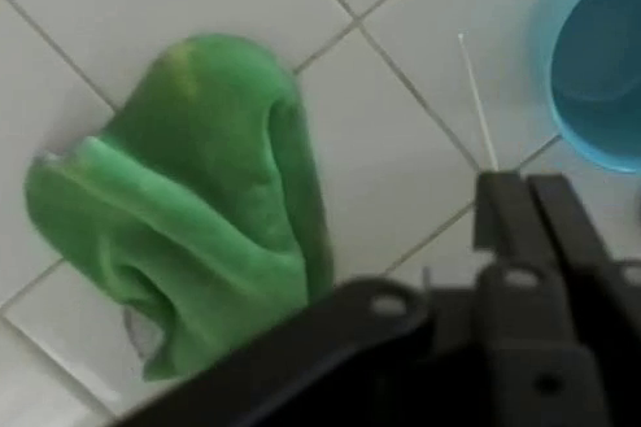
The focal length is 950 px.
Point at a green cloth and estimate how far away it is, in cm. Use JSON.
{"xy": [178, 210], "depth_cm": 42.0}
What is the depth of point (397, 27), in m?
0.447
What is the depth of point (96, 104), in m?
0.434
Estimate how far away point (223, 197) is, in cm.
43.9
